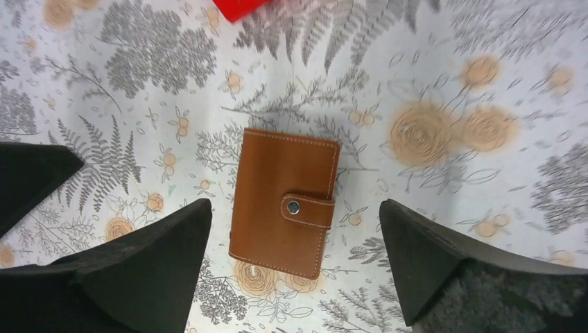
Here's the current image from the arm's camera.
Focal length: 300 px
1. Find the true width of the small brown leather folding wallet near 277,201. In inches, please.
3
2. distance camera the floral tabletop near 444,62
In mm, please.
205
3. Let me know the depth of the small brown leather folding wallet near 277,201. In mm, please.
226
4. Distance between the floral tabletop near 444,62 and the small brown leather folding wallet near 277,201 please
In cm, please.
15
